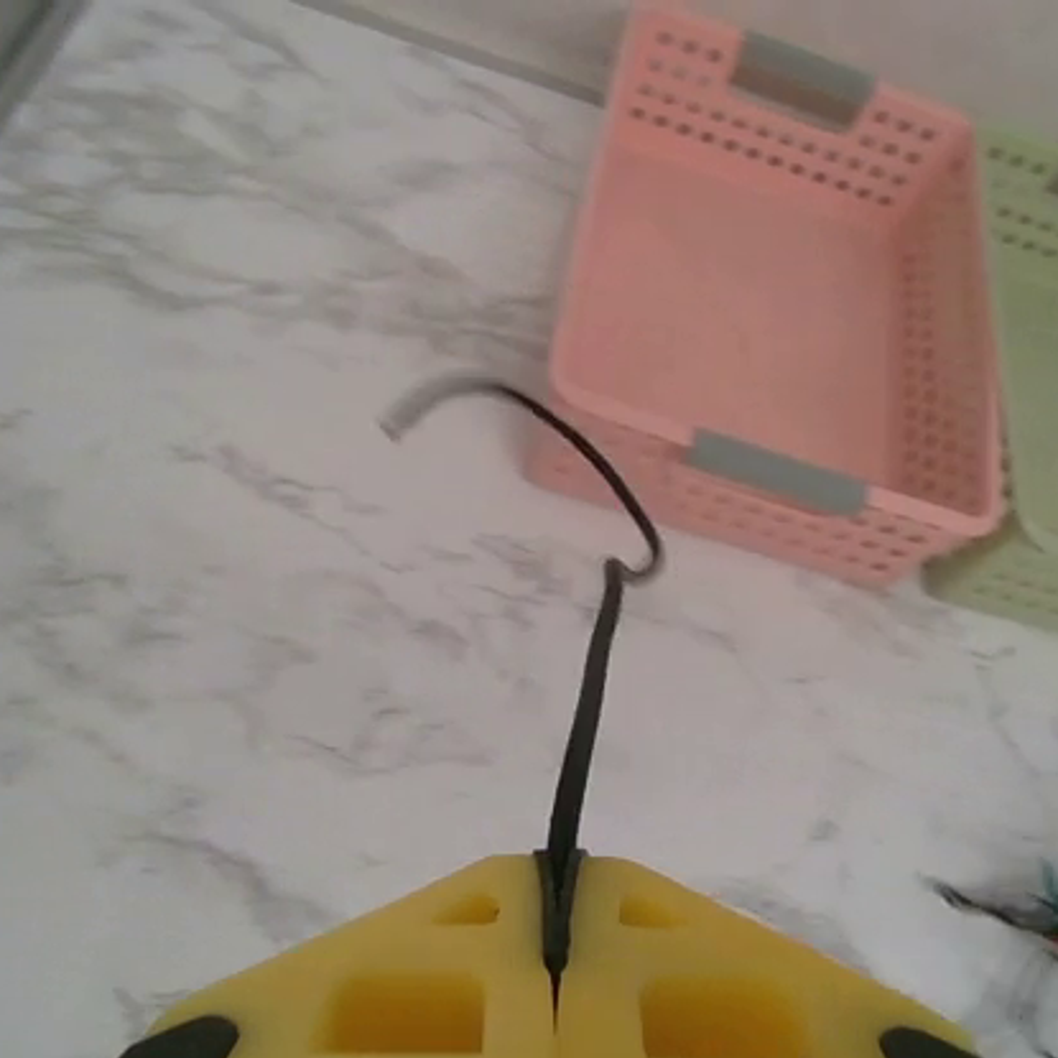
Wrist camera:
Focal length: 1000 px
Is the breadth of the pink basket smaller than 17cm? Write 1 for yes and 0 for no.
0
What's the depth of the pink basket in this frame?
55.7cm.
